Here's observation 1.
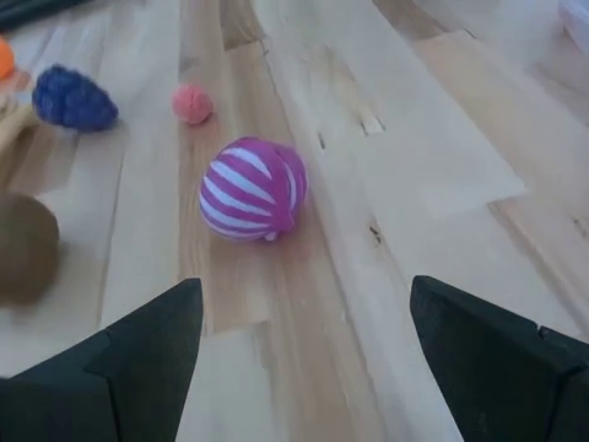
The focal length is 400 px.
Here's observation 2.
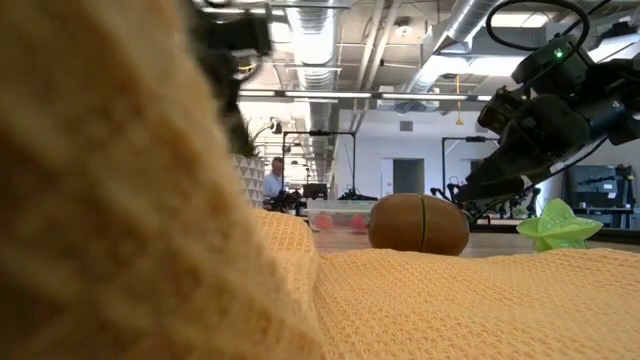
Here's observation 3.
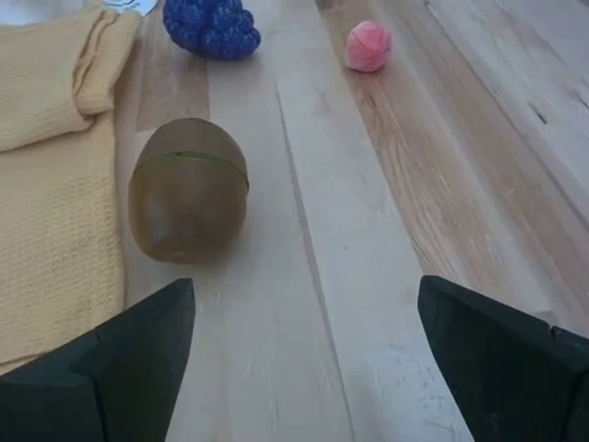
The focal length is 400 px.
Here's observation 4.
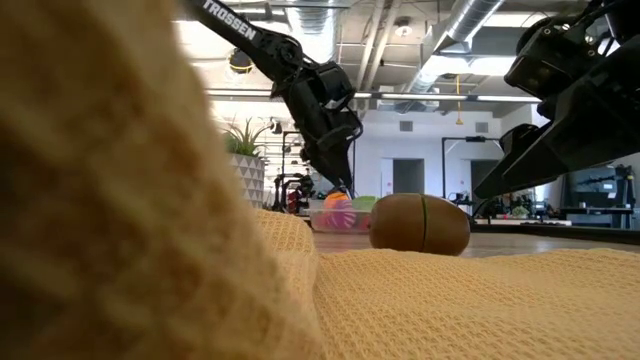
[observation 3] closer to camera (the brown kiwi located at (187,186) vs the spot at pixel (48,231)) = the brown kiwi located at (187,186)
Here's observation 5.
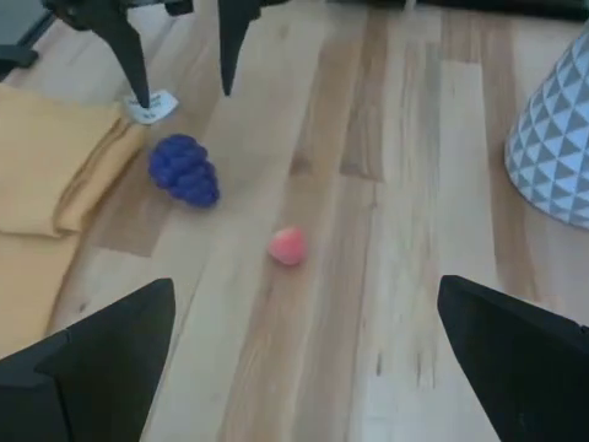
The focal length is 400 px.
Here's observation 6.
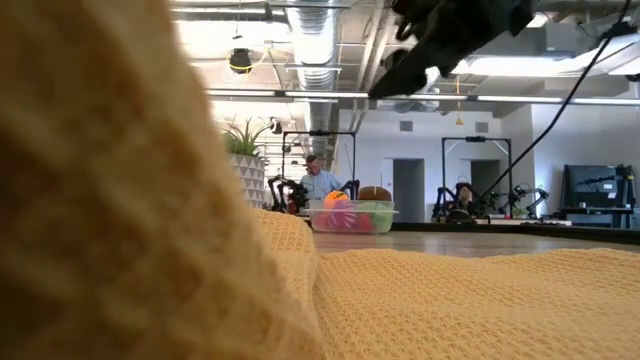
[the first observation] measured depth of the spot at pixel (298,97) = 27.9 cm
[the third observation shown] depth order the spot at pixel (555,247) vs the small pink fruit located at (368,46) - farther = the small pink fruit located at (368,46)
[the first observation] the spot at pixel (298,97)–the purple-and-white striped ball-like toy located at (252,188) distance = 12.9 cm
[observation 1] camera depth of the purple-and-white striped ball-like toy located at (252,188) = 17.4 cm
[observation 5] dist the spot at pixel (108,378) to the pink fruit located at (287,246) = 22.3 cm
